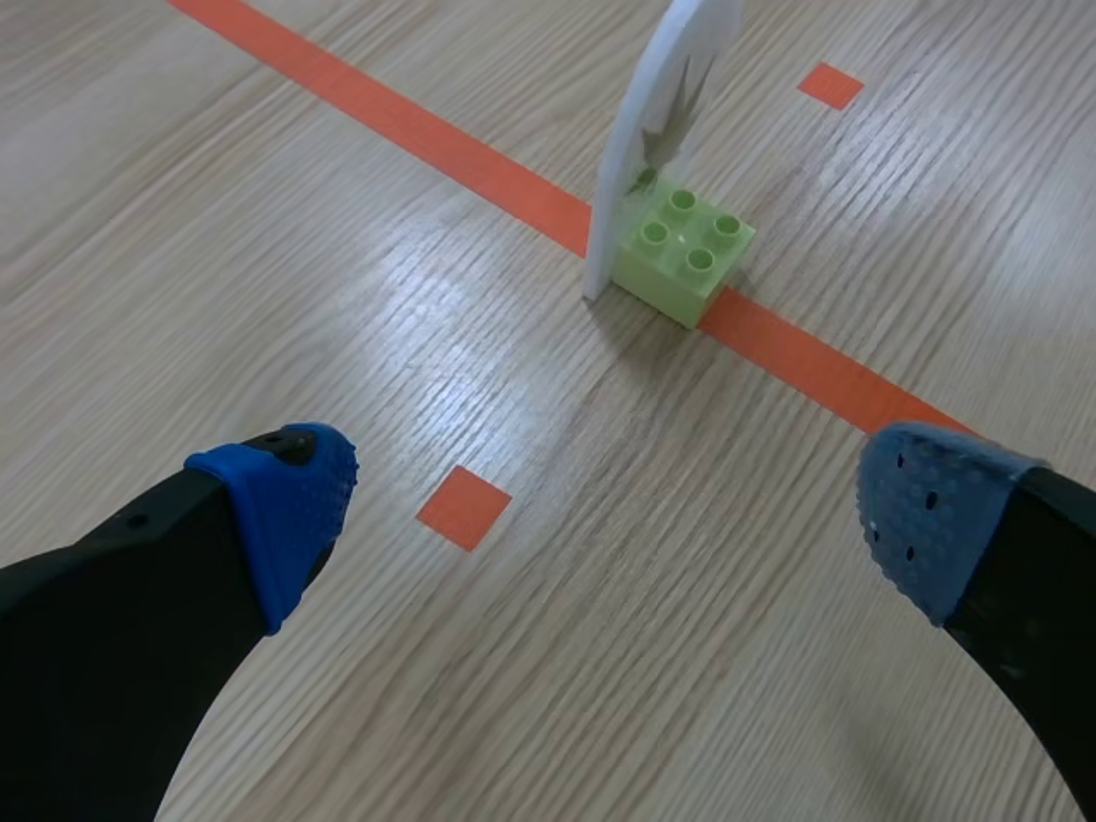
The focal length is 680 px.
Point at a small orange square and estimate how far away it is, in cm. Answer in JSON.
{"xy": [466, 504], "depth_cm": 19.3}
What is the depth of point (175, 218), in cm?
23.8
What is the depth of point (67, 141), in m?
0.255
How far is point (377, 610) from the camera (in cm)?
18.3
